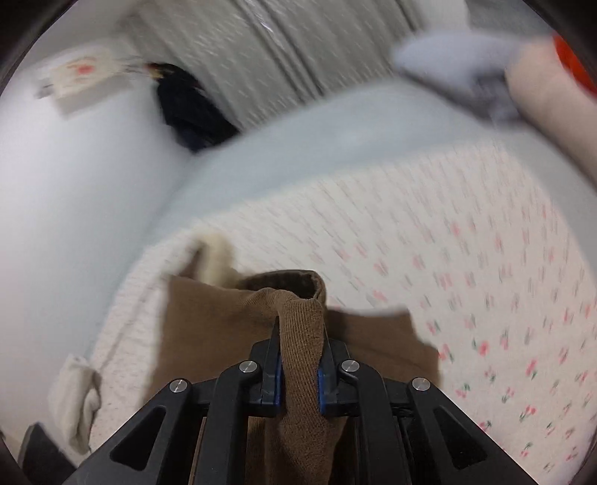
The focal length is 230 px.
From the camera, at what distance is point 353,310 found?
226mm

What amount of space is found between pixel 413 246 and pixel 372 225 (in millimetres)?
67

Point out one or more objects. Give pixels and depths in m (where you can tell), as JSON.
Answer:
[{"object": "cream cloth", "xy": [78, 402]}, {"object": "floral cover", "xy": [466, 243], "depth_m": 0.201}, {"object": "brown garment", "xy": [302, 324], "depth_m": 0.098}]

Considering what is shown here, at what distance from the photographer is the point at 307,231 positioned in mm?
341

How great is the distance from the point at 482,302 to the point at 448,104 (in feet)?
1.88

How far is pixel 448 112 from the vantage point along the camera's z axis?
1.268ft

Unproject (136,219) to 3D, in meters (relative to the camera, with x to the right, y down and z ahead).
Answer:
(-1.351, -0.341, 1.517)

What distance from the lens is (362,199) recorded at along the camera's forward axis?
12.94 inches

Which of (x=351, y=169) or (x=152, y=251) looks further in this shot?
(x=152, y=251)

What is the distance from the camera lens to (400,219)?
0.879 feet

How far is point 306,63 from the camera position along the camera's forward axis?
4.858ft

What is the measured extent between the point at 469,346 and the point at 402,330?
65mm

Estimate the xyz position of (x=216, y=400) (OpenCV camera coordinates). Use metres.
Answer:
(-0.027, 0.044, 0.060)

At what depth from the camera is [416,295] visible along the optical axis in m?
0.20

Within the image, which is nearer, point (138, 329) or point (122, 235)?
point (138, 329)

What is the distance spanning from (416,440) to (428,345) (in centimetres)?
13.9

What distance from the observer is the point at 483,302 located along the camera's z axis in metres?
0.16
